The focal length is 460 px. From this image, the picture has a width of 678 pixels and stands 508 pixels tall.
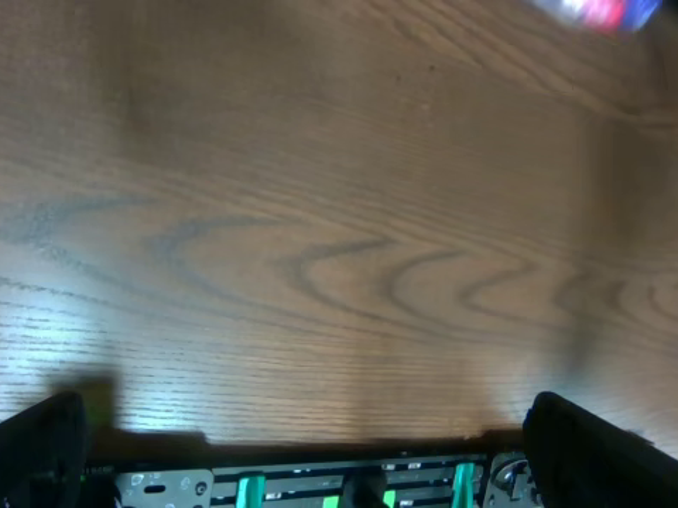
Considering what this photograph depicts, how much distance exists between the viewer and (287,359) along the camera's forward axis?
40.3cm

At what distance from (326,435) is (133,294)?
224 millimetres

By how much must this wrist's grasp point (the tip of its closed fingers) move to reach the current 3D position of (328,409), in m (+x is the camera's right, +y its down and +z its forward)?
(-0.002, 0.112, 0.334)

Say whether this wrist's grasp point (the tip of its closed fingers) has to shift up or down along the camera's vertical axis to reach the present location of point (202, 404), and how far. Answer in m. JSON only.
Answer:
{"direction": "down", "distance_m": 0.091}

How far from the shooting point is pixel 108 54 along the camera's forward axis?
12.09 inches

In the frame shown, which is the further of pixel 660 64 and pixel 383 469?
pixel 660 64

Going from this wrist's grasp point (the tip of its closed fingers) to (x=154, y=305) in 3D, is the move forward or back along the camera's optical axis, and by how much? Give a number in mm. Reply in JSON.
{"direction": "forward", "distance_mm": 249}

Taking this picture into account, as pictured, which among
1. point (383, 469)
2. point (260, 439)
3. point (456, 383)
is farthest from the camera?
point (456, 383)

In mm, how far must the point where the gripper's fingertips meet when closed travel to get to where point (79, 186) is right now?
288

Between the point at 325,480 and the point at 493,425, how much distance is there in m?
0.22

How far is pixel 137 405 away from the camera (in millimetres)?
348

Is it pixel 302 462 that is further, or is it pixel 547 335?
pixel 547 335

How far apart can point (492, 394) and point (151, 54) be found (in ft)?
1.56

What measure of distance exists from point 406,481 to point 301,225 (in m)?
0.28

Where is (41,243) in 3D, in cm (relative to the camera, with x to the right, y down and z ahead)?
(-20.7, -0.7, 30.3)

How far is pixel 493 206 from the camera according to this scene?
489mm

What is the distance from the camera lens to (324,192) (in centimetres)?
39.8

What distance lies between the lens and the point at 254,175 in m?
0.37

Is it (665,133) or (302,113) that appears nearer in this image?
(302,113)

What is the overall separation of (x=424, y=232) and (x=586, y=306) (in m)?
0.27

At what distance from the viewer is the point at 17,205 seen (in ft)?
0.96

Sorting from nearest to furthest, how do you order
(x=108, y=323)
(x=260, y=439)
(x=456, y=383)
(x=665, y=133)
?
(x=108, y=323) < (x=260, y=439) < (x=456, y=383) < (x=665, y=133)

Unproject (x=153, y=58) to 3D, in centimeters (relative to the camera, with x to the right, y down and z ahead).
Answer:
(-13.4, -14.2, 32.1)

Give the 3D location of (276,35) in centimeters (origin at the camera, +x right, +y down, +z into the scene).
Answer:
(-5.0, -17.3, 36.1)

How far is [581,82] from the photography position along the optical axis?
0.52m

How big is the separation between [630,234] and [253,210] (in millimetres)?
491

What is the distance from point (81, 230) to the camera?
313 mm
